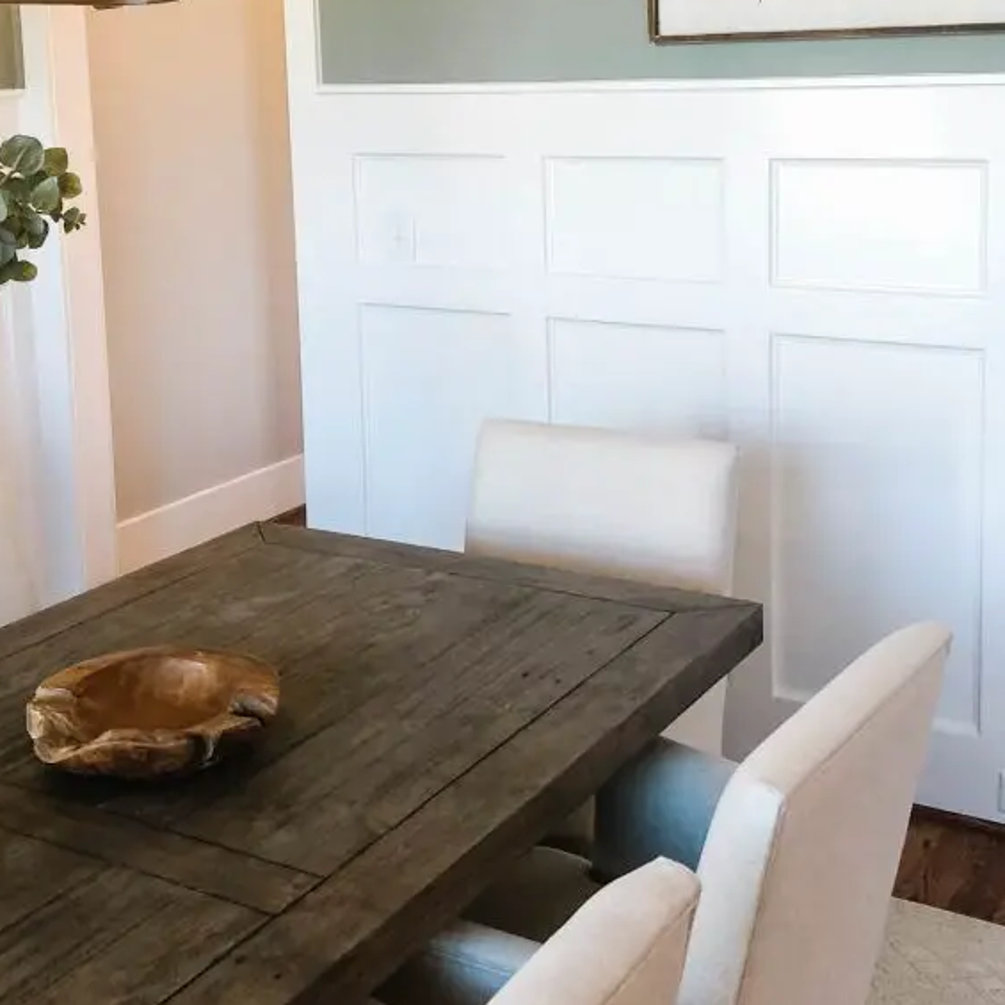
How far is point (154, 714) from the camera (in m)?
1.638
